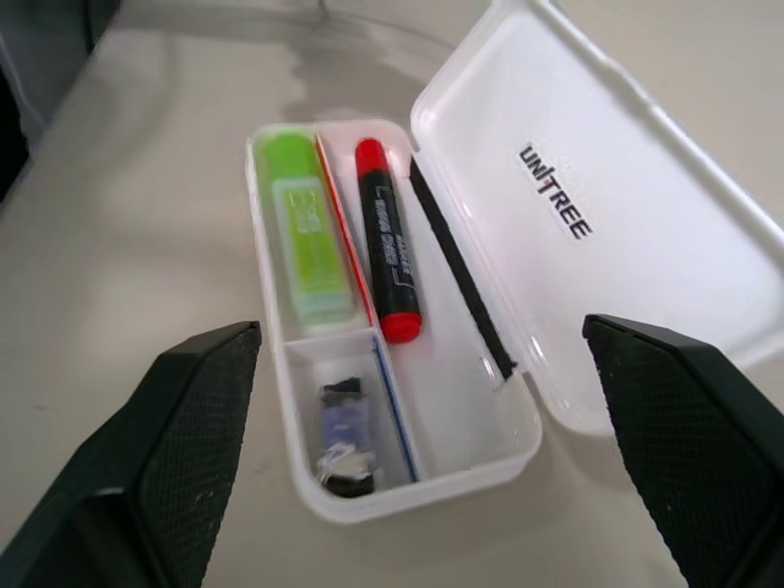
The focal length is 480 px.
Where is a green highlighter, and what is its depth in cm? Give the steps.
Position in the image: (322, 299)
Endpoints: (280, 235), (330, 222)
Apparent size = √((330 − 280)² + (235 − 222)²) = 52 px
True size ≈ 2.3 cm
Distance from the camera = focal length × true size / apparent size = 480 × 2.3 / 52 = 21.2 cm
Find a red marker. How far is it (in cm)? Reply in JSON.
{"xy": [396, 300], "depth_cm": 19.4}
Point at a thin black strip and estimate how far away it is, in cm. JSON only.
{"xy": [505, 361], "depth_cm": 19.5}
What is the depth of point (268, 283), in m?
0.211
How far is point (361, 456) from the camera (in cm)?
15.7
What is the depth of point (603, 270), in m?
0.169
